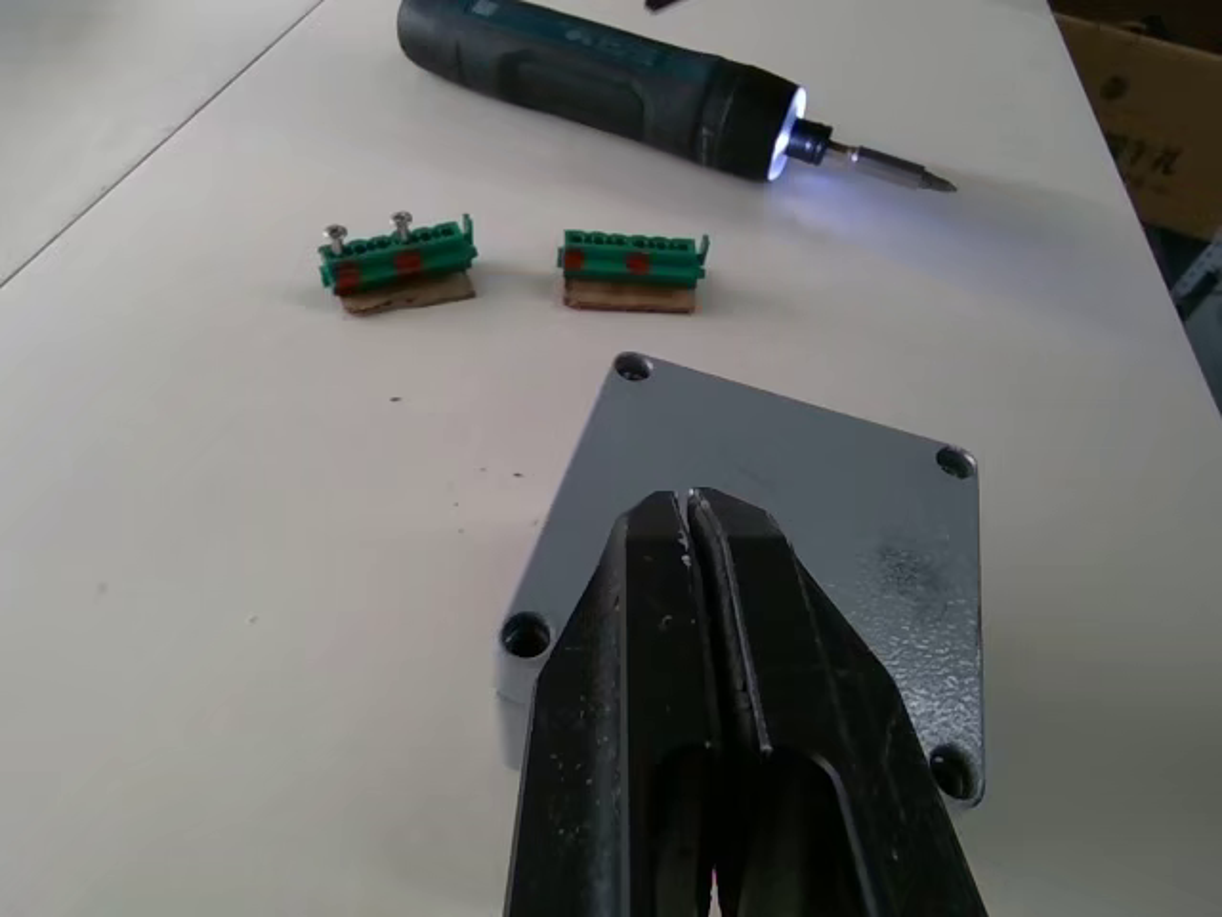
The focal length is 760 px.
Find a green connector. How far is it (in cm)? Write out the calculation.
Position in the image: (592, 256)
Endpoints: (558, 255), (703, 262)
Size in the image = √((703 - 558)² + (262 - 255)²) = 145 px
True size ≈ 4.8 cm
Distance = focal length · true size / size in the image = 760 · 4.8 / 145 = 25.2 cm
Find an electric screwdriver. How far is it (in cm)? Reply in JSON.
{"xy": [728, 115], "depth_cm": 27.8}
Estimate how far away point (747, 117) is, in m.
0.279
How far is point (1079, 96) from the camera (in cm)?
39.0
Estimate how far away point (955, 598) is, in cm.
12.9
